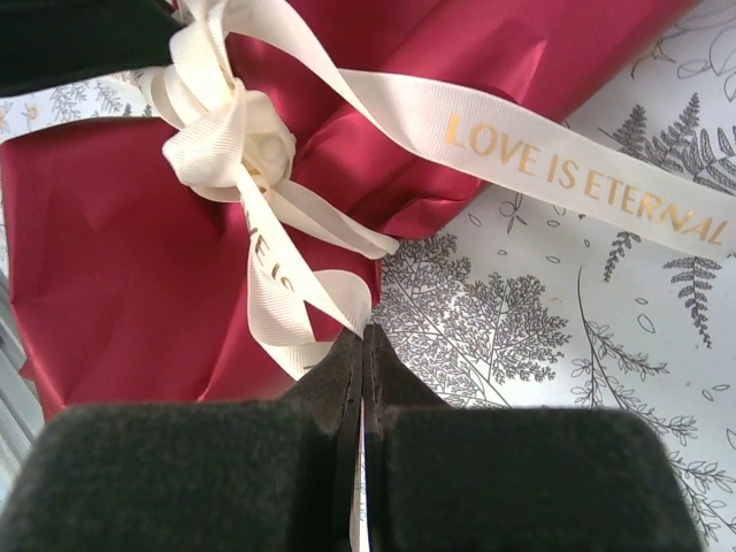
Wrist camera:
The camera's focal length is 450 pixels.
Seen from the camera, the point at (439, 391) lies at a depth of 0.21 m.
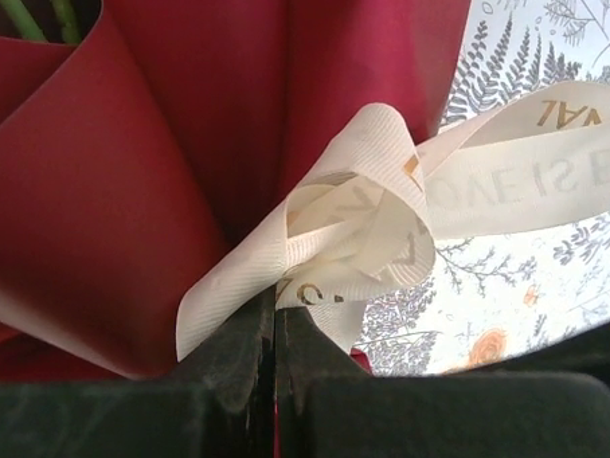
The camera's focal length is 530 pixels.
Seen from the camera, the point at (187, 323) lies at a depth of 0.11 m.
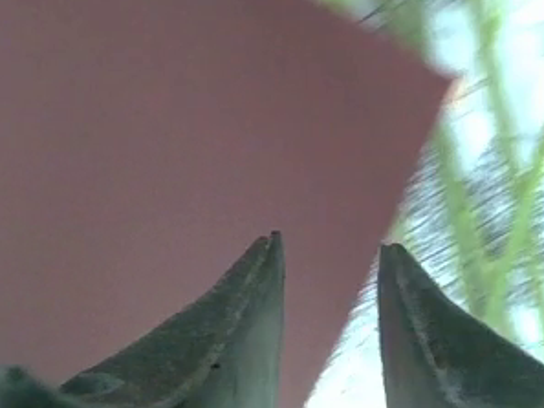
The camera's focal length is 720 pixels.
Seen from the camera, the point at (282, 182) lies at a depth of 0.26 m.
